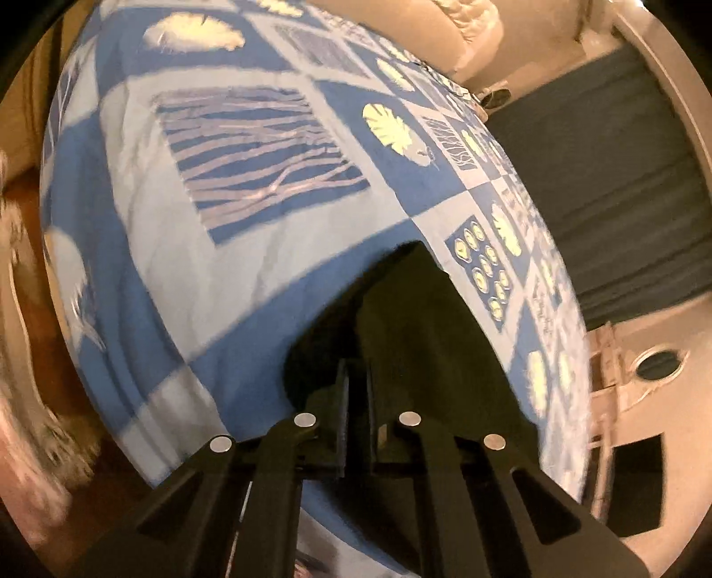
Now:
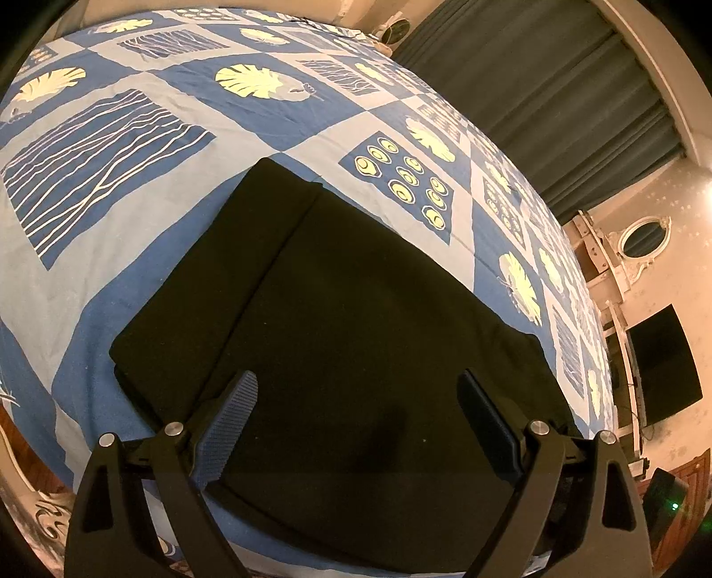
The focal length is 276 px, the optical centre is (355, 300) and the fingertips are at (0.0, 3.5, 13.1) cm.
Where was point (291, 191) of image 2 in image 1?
[430, 277]
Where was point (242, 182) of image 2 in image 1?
[399, 251]
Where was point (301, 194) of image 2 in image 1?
[436, 281]
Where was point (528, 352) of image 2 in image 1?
[528, 438]
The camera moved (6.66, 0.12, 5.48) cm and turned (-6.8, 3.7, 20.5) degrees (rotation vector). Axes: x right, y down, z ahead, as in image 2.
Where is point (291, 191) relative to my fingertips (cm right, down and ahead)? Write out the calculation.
Match in image 1: (430, 277)
Lens distortion: too large to triangulate
Depth by eye ~ 16.5 cm
Right of the camera ~ -4.2 cm
Down from the camera ~ -7.0 cm
From the fingertips = (right, down, depth) - fingertips = (-4.2, -7.0, 16.5) - (0.0, 3.5, 13.1) = (-4.2, -10.5, 3.4) cm
Is that point where the fingertips would close? no
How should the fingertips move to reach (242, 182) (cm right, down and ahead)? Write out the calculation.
Match in image 1: (399, 251)
Lens distortion: too large to triangulate
Depth by eye ~ 15.6 cm
Right of the camera ~ -7.3 cm
Down from the camera ~ -7.7 cm
From the fingertips = (right, down, depth) - fingertips = (-7.3, -7.7, 15.6) - (0.0, 3.5, 13.1) = (-7.3, -11.2, 2.5) cm
Is that point where the fingertips would close? no
